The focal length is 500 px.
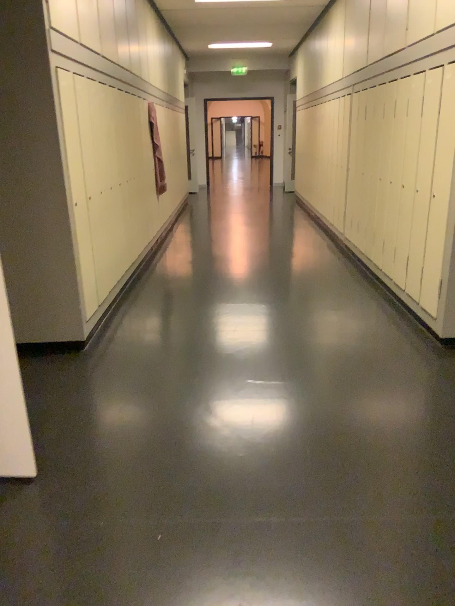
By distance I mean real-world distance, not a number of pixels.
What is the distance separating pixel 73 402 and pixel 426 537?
183cm

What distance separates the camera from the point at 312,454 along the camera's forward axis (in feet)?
7.42

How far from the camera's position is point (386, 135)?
169 inches

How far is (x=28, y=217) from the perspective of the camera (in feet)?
10.2

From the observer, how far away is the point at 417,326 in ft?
11.9

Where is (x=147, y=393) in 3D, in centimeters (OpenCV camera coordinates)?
(-45, 55, 283)

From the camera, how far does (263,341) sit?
3.47m

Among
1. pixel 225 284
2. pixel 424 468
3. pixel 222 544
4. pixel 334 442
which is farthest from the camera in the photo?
pixel 225 284

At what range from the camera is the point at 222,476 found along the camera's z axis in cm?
213

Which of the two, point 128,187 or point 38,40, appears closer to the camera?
point 38,40

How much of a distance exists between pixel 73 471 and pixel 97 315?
1.69m

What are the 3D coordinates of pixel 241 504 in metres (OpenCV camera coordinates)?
(0.06, 0.81, 1.96)

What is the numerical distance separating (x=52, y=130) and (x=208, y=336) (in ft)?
5.48

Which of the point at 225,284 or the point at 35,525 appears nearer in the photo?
the point at 35,525

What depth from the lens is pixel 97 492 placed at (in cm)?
204

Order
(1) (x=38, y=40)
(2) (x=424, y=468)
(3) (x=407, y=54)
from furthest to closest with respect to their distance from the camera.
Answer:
(3) (x=407, y=54) → (1) (x=38, y=40) → (2) (x=424, y=468)

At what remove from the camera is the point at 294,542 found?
1.78 m

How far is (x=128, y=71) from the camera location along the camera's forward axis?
15.1 feet

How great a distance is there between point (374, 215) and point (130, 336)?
2557 mm

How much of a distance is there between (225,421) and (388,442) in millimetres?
790

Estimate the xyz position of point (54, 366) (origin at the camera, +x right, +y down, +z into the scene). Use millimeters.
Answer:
(-1083, 445, 3158)

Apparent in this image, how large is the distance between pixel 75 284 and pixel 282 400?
153 cm
